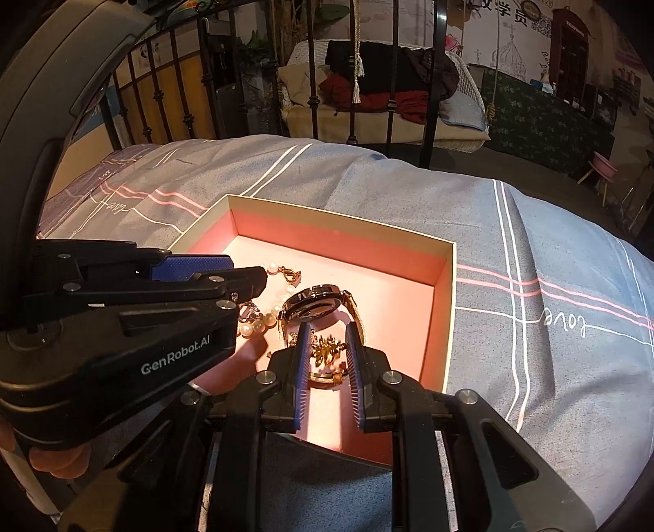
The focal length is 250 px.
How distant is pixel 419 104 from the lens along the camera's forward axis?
0.985 meters

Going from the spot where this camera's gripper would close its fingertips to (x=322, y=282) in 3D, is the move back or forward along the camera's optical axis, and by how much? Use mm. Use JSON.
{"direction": "forward", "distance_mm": 73}

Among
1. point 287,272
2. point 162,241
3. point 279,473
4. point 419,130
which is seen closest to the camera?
point 279,473

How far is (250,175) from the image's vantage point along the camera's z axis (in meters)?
0.308

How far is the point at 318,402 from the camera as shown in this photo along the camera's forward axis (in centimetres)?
13.9

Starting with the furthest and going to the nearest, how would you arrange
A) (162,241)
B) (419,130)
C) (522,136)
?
(522,136) > (419,130) > (162,241)

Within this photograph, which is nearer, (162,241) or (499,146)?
(162,241)

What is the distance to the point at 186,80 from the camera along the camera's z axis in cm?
56.6

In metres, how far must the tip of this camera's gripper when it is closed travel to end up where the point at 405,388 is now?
0.064

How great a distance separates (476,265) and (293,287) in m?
0.168

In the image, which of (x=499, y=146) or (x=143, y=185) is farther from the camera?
(x=499, y=146)

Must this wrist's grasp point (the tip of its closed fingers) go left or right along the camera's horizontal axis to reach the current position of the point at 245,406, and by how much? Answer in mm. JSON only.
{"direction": "left", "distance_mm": 24}

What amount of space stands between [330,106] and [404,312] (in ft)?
4.066

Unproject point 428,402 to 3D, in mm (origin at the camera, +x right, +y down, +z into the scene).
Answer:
(32, 42, 64)

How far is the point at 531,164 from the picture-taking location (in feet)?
5.164

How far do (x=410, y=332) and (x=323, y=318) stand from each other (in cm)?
6.4

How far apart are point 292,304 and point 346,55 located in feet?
4.767

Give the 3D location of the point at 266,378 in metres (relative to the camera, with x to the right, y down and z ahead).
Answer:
(-0.020, 0.037, 0.075)

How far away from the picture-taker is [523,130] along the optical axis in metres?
1.427

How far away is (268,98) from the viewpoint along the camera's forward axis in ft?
5.637

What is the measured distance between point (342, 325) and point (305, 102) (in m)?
1.326

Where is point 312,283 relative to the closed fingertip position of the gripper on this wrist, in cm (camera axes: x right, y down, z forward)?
(-1.2, -2.2, 7.3)

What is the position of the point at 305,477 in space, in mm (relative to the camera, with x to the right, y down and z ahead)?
(-12, 119, 103)

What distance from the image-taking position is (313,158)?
33.3 cm

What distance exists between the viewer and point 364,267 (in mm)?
211

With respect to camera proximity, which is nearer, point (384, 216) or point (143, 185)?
point (384, 216)

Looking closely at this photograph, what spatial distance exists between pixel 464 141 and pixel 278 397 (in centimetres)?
134.3
